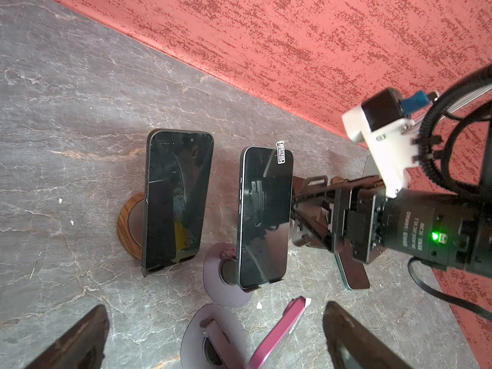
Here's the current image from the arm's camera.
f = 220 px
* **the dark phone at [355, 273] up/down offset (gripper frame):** 24 cm down.
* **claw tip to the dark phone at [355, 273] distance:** 45 cm.
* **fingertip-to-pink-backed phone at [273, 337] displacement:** 4 cm right, 6 cm down, 3 cm forward.
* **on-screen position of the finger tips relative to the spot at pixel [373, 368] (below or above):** Above.
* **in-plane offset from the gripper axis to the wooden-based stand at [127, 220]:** 11 cm left, 7 cm down.
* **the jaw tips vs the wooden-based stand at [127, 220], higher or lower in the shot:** Lower.
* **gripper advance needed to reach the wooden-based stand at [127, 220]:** 17 cm.
